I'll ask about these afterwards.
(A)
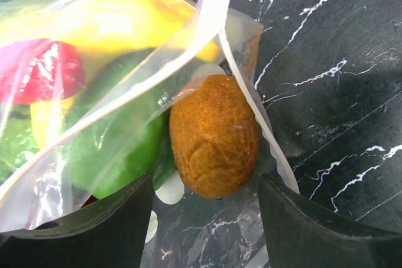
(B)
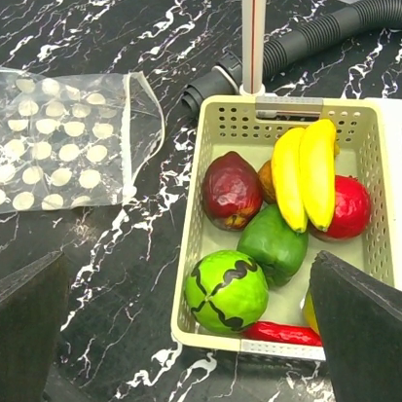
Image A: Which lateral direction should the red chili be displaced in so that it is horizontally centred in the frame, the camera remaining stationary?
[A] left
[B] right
[B] right
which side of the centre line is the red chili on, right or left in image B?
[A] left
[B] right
[B] right
